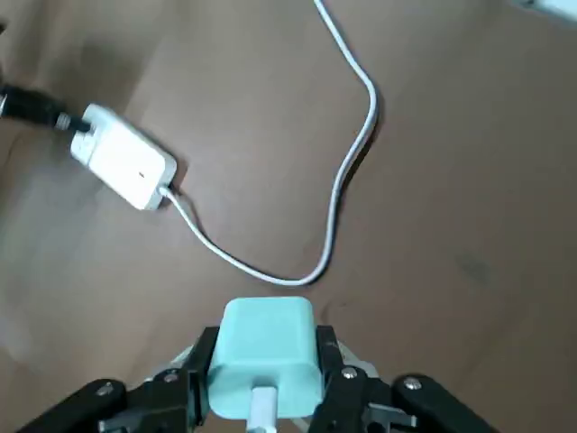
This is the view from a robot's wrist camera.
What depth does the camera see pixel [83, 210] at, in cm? 59.0
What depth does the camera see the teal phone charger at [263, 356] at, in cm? 12.4
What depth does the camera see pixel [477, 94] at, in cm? 38.3
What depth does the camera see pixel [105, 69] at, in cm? 56.6
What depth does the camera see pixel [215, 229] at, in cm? 50.1
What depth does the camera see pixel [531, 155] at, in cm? 36.7
